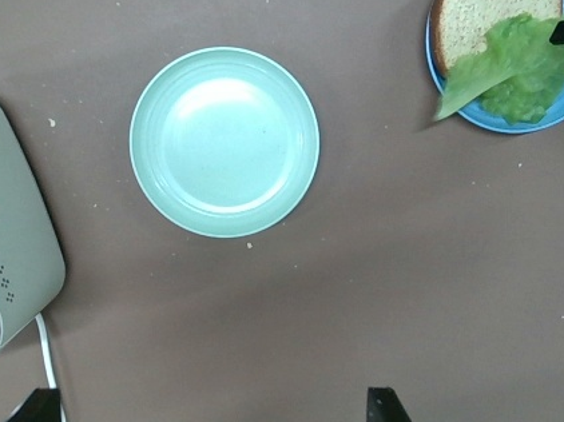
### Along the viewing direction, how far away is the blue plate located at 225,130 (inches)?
21.9 in.

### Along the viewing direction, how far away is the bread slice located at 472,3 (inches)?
19.9 in.

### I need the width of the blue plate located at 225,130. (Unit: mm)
198 mm.

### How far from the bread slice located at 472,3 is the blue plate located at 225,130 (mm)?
277 mm.

